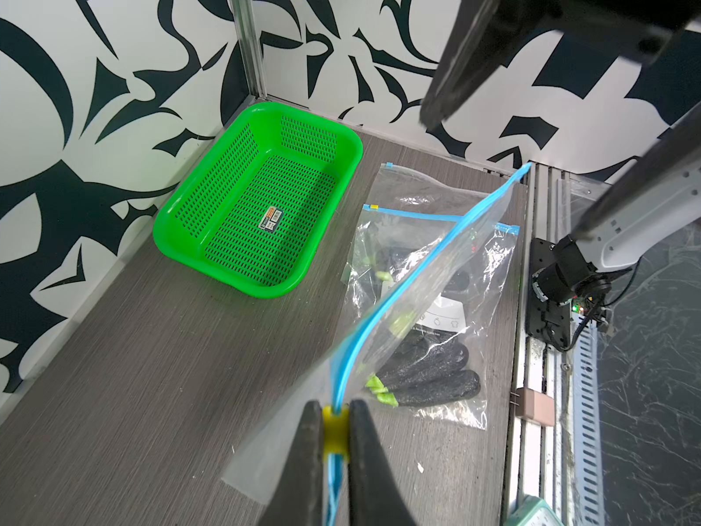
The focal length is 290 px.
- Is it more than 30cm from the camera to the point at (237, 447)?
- yes
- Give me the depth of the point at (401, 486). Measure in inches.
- 16.8in
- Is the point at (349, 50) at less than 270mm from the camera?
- no
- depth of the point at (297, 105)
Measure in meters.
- 0.784m
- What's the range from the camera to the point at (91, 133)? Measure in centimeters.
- 41.2cm
